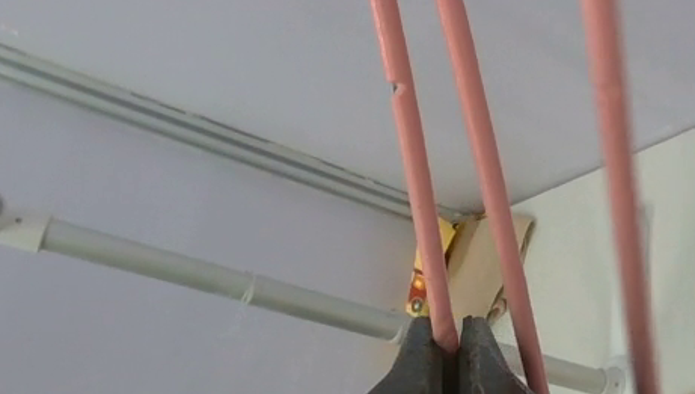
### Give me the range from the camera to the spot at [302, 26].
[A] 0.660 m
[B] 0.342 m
[A] 0.660 m

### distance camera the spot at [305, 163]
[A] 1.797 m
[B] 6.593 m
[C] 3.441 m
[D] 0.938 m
[D] 0.938 m

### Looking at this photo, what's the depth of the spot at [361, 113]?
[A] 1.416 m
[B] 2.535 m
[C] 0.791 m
[C] 0.791 m

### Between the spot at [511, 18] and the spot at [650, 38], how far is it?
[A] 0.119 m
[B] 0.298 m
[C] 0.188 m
[A] 0.119 m

